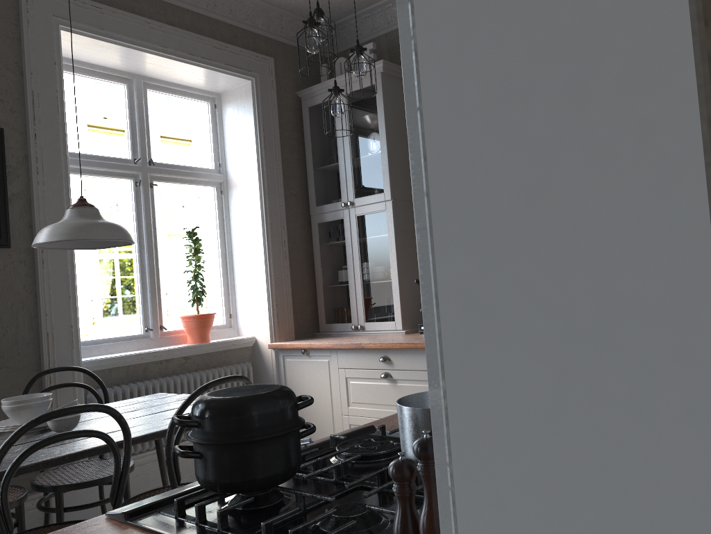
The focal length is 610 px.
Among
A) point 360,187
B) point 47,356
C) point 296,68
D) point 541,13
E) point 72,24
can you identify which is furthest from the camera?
point 296,68

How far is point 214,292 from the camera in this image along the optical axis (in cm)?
880

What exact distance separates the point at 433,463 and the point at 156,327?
382 centimetres

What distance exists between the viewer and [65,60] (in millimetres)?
3818

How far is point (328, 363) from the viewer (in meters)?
4.06

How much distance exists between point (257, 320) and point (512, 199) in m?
4.27

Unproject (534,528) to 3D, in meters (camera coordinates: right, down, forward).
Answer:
(0.09, 0.16, 0.37)

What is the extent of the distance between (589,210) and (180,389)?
13.2ft

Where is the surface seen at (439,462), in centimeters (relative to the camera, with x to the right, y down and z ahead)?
(4, 15, 47)

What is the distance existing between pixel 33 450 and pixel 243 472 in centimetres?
115

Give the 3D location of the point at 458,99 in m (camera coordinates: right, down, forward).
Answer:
(0.05, -0.11, 0.40)

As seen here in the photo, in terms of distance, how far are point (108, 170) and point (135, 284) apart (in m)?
4.20

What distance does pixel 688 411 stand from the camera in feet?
1.03

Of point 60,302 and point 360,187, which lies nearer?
point 60,302

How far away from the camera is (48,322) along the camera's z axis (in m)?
3.24

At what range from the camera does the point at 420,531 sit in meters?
0.67

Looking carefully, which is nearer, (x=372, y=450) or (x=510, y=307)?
(x=510, y=307)

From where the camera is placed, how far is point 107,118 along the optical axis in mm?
7767

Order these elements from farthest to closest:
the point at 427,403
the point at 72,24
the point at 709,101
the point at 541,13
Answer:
the point at 72,24 → the point at 427,403 → the point at 541,13 → the point at 709,101

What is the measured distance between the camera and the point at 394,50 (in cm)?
472

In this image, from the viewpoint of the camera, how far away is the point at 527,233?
368 millimetres

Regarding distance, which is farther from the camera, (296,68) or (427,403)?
(296,68)

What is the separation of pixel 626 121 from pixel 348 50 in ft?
16.4
